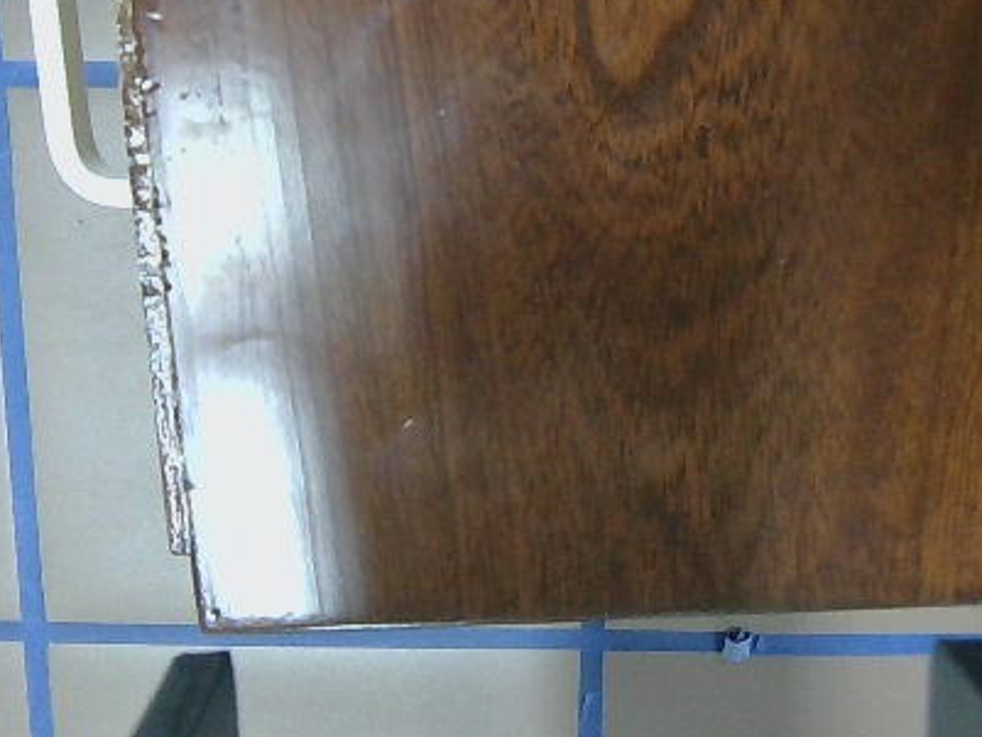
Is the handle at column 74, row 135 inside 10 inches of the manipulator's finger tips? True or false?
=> true
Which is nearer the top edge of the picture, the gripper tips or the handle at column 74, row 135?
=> the handle at column 74, row 135
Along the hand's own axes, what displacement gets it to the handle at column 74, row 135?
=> left: 4.7 inches, up: 3.0 inches and forward: 5.5 inches
